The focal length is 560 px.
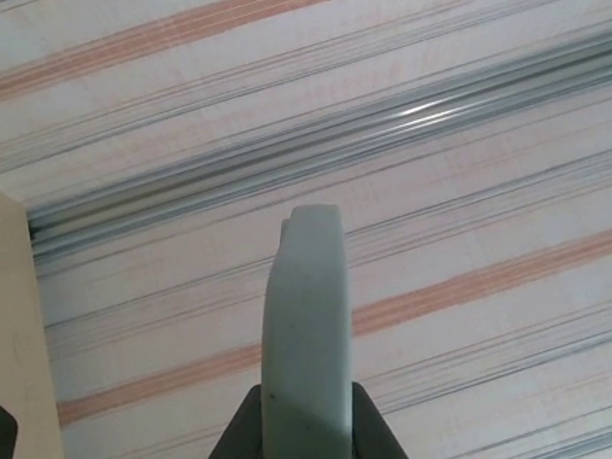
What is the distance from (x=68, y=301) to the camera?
0.769m

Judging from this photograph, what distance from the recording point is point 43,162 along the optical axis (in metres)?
0.653

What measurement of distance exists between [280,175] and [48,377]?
39.9 cm

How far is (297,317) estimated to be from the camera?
0.253 feet

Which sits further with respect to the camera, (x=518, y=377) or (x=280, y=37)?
(x=518, y=377)

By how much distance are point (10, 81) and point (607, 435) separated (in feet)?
2.558

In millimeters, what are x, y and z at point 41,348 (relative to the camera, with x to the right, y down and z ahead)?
(-324, 146, 672)

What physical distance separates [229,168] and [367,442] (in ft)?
2.381

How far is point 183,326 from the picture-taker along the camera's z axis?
0.753 metres

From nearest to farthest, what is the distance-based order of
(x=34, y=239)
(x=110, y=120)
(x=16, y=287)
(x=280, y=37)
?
(x=280, y=37), (x=110, y=120), (x=16, y=287), (x=34, y=239)

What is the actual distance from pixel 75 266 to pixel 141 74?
0.347m

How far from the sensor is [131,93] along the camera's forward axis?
0.579 meters

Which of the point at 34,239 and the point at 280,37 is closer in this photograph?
the point at 280,37

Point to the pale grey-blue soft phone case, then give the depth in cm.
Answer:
(304, 350), 7.6 cm

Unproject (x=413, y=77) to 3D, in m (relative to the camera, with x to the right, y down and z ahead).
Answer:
(0.142, -0.201, 0.729)

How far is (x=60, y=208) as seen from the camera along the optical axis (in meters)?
0.766

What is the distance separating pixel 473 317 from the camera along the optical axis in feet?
2.415

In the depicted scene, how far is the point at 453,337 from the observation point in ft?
2.397
